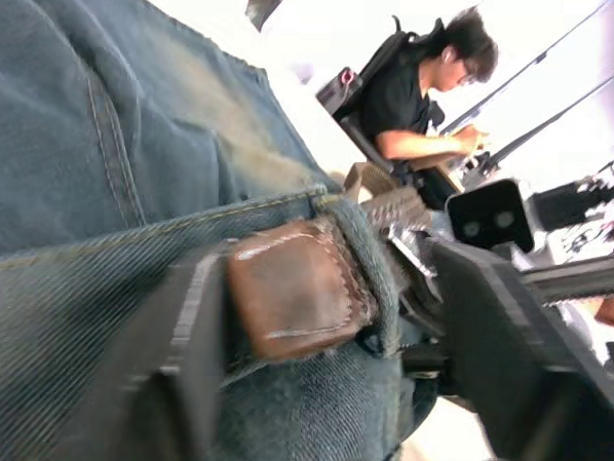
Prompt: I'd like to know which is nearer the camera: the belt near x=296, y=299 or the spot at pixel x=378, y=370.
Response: The belt near x=296, y=299, I think.

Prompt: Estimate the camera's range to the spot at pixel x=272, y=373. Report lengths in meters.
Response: 0.109 m, roughly.

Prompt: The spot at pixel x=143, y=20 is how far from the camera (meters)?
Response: The depth is 0.292 m.

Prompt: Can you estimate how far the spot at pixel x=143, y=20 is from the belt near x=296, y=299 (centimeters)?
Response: Estimated: 28.7 cm.

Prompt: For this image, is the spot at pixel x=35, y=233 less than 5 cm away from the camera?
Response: nope

